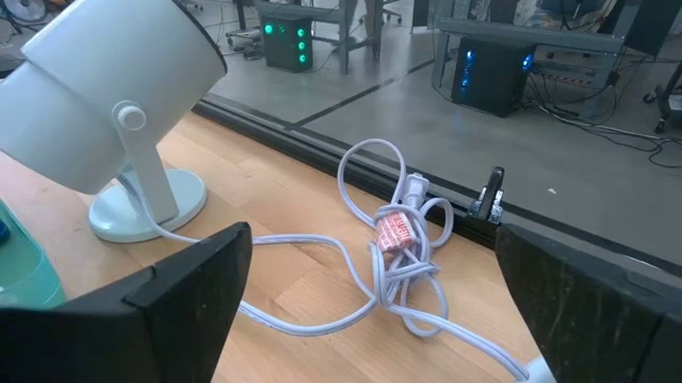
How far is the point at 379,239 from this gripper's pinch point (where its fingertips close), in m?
0.137

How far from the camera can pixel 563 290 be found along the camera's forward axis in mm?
76

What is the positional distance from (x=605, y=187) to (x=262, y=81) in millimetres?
2741

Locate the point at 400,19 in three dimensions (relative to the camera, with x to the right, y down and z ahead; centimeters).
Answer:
(61.5, -181.3, 360.6)

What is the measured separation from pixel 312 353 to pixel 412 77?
3.298 m

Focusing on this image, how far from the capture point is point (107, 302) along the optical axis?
0.062 m

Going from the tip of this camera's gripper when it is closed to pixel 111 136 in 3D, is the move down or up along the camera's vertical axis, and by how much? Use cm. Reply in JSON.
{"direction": "up", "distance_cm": 5.9}

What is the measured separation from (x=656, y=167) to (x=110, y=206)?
8.601 feet

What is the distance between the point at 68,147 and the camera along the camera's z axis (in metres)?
0.238

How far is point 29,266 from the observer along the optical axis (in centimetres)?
26.9

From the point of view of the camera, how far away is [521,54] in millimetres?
2333

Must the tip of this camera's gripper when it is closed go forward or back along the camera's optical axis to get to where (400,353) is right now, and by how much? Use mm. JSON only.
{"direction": "forward", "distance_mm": 102}

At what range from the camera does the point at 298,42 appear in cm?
327.1

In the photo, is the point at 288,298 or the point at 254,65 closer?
the point at 288,298

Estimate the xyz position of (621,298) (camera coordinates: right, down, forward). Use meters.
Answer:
(0.050, 0.019, 0.062)

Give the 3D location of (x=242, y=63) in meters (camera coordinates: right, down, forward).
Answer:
(-1.037, -1.357, 3.615)

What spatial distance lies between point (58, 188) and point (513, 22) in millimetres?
3182

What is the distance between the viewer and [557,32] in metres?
2.312

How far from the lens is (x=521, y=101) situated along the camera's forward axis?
2750 millimetres

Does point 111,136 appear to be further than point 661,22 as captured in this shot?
No

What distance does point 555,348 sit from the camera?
8.0 centimetres

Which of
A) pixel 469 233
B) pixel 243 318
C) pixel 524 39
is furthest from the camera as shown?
pixel 524 39

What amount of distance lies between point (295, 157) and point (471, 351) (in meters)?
0.267

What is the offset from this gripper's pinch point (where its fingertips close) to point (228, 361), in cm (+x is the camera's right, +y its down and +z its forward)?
(-7.8, 8.2, 9.6)

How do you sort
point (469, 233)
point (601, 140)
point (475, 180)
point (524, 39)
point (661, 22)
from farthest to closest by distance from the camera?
point (661, 22), point (524, 39), point (601, 140), point (475, 180), point (469, 233)

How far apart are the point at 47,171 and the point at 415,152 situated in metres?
2.043

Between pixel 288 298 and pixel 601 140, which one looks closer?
pixel 288 298
